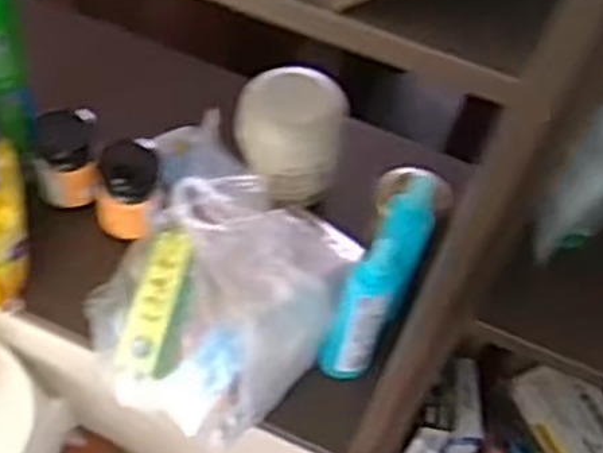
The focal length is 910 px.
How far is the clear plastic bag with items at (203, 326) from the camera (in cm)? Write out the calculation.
Opposite edges: (299, 213), (146, 413)
Physical span ≈ 23.3 cm
Apparent span = √((299 - 146)² + (413 - 213)²) = 252 px
Depth = focal length × physical span / apparent span = 910 × 23.3 / 252 = 84.1 cm
